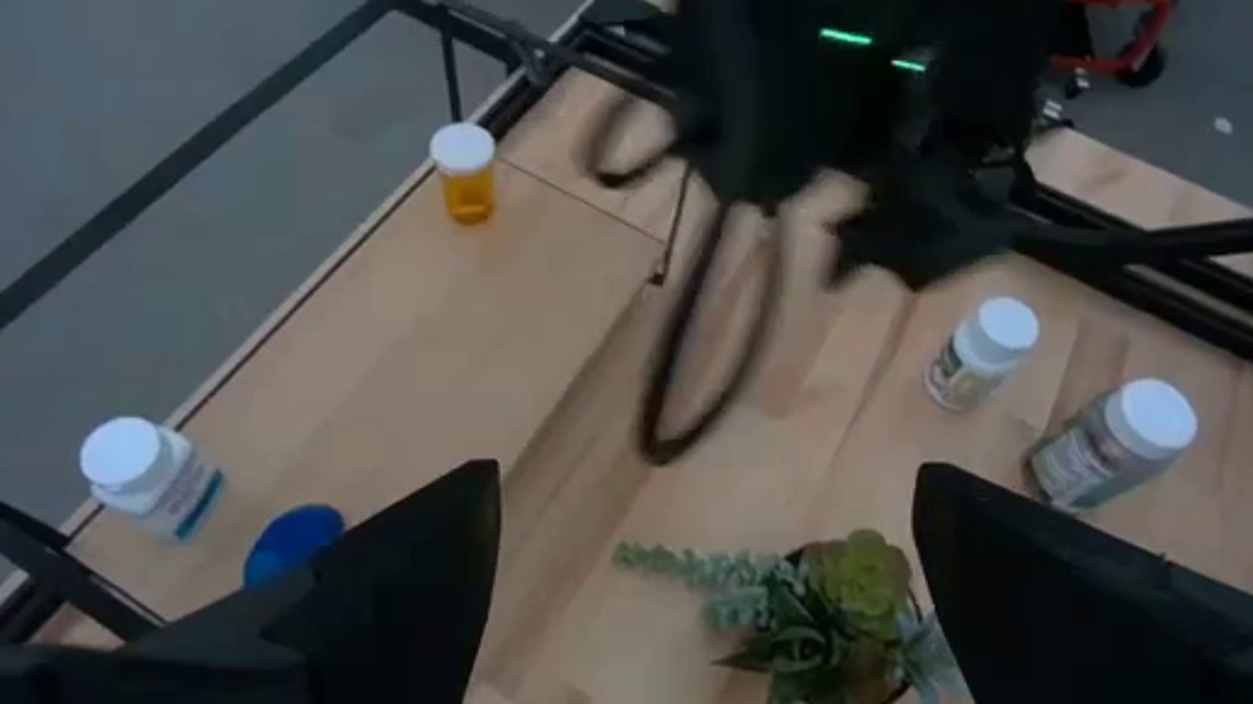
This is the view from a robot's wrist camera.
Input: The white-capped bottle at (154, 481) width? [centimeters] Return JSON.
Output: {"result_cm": 4.9}
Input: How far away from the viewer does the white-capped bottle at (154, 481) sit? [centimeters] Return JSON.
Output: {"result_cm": 41.8}
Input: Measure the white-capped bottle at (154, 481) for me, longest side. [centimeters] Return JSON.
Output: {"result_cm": 8.0}
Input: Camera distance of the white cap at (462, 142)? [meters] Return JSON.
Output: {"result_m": 0.563}
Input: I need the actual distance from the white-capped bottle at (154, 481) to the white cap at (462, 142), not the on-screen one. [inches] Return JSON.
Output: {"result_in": 11.7}
